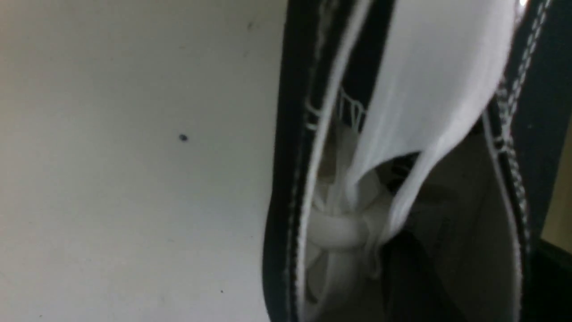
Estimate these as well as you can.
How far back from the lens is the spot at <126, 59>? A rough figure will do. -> roughly 140 mm
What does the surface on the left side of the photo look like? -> Plain, off-white and smooth, with small dark specks
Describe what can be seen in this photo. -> This is a blurry close-up of a dark fabric item with white stitching along its edges, which looks like a canvas shoe. White strips of material hang over its opening, with a knot-like white shape inside. A plain, pale area with a small dark spot fills the left side.
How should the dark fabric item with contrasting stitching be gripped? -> Gently, by its stitched fabric edge
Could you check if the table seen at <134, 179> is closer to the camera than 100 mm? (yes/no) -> no
